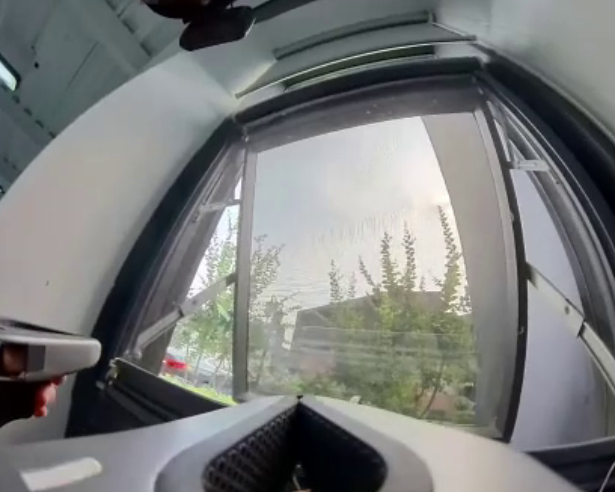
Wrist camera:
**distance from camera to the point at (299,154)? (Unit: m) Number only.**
0.668

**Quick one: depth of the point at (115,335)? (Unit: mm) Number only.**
299

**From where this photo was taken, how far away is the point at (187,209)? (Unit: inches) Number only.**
18.4

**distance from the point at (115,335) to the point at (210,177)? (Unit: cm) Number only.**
41.1

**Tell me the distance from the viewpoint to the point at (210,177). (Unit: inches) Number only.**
21.3

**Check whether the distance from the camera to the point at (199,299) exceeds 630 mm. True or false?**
False.

